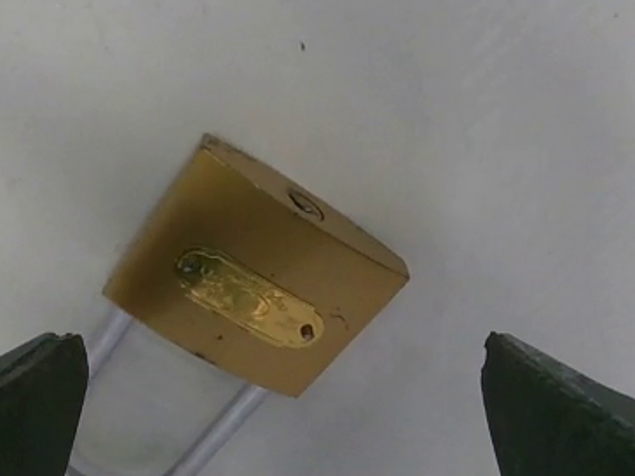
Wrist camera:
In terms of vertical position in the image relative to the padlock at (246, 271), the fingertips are further down.
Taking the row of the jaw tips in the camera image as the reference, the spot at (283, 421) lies below it.
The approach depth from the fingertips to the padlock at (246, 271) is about 0.017m.
